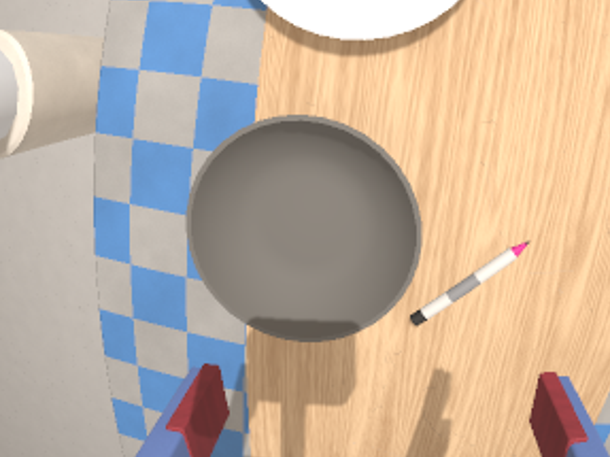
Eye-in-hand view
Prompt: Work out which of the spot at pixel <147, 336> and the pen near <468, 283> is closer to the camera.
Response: the pen near <468, 283>

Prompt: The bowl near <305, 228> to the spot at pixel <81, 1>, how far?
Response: 127.4 cm

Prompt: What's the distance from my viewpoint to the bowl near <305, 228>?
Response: 27.7 cm

